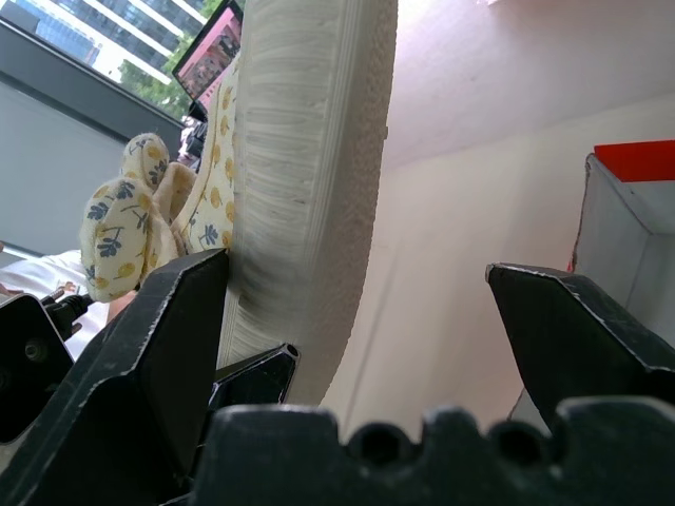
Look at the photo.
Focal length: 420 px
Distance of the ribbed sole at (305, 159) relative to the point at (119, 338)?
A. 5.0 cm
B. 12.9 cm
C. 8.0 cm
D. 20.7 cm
A
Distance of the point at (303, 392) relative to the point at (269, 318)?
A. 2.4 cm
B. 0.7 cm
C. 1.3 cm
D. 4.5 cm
A
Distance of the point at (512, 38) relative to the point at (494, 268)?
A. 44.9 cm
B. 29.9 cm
B
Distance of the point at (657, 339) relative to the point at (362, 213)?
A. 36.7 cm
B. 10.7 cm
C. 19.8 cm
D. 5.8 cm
D
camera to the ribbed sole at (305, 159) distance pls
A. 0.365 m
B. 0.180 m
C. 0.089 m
C
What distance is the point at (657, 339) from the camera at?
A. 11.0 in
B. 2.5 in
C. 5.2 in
B
